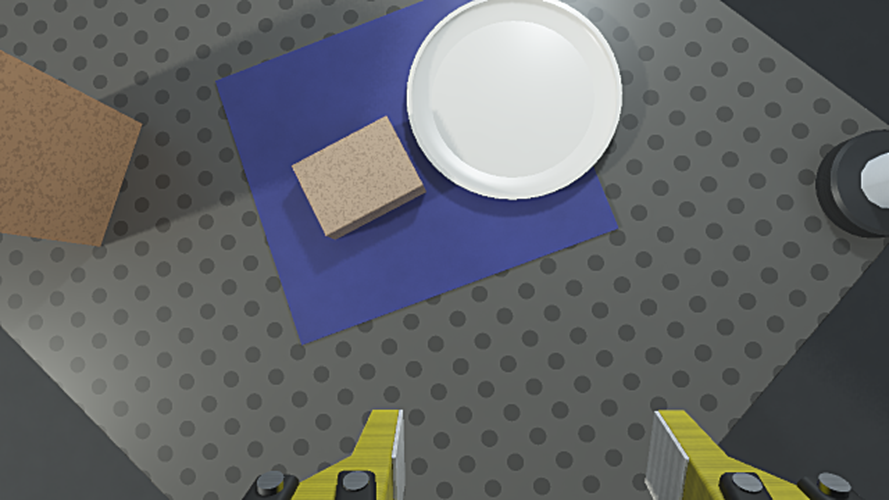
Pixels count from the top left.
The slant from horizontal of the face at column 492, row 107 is 0°.
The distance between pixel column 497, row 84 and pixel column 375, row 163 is 136 millimetres.
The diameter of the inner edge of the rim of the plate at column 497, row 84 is 183 millimetres.
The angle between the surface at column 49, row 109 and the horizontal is 90°.
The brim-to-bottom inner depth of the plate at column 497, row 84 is 10 millimetres.
